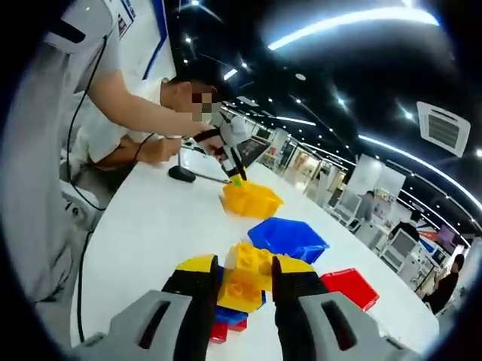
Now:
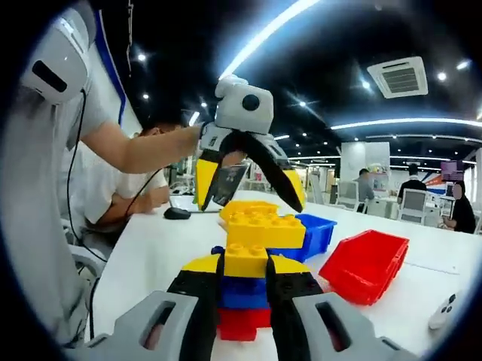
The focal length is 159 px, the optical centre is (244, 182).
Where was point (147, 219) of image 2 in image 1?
[151, 173]
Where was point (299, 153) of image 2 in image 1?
[318, 144]
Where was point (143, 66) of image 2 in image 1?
[194, 10]
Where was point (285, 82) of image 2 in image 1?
[331, 74]
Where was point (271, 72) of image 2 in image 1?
[322, 60]
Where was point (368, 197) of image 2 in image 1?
[365, 217]
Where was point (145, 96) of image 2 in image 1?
[187, 40]
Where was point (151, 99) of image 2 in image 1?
[192, 44]
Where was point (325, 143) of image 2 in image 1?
[347, 146]
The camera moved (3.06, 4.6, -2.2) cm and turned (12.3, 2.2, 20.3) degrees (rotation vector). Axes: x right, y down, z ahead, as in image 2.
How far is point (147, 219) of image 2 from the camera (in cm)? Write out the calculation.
Match in image 1: (151, 173)
Lens distortion: too large to triangulate
Estimated depth ≈ 45.1 cm
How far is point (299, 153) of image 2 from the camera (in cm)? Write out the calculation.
Match in image 1: (318, 144)
Lens distortion: too large to triangulate
Estimated depth ≈ 530.7 cm
